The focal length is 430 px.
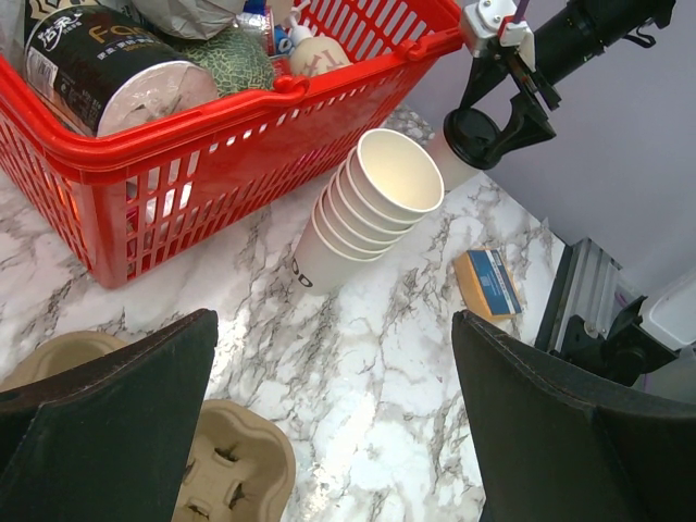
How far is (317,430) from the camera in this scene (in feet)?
1.40

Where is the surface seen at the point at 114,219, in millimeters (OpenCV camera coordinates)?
(-154, -31, 276)

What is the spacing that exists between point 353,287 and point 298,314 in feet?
0.28

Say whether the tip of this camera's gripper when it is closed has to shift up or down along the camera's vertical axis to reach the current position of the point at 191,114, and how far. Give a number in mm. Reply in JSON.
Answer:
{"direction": "up", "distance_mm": 102}

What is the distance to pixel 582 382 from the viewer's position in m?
0.08

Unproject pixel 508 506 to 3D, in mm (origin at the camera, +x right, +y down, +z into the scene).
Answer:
(37, 56, 98)

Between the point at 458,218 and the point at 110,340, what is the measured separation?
52.4 centimetres

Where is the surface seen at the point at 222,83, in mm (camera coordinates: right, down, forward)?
(-117, -166, 384)

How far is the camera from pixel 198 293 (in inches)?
17.28

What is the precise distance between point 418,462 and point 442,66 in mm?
632

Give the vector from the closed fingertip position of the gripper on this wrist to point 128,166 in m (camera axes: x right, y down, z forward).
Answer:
(-0.108, -0.070, 0.069)

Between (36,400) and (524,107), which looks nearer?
(36,400)

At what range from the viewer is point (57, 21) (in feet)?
0.96

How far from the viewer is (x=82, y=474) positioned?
0.247 feet

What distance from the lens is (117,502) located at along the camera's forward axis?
0.09 meters

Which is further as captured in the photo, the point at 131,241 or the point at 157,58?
the point at 131,241

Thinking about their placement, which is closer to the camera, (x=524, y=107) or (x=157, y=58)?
(x=157, y=58)

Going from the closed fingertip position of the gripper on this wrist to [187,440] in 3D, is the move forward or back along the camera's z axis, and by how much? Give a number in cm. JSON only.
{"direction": "back", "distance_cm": 2.6}

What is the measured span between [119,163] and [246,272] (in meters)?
0.28

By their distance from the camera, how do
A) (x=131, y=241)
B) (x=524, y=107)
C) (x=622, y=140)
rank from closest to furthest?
(x=131, y=241) → (x=524, y=107) → (x=622, y=140)

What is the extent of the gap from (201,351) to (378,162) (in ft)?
1.02

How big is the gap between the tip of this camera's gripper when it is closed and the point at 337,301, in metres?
0.36

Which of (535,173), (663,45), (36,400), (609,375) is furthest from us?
(535,173)

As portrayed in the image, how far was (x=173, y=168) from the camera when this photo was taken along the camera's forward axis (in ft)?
0.91

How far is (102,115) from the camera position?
27.1 cm

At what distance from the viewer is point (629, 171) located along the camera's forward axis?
70.2cm

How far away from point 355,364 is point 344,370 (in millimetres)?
16
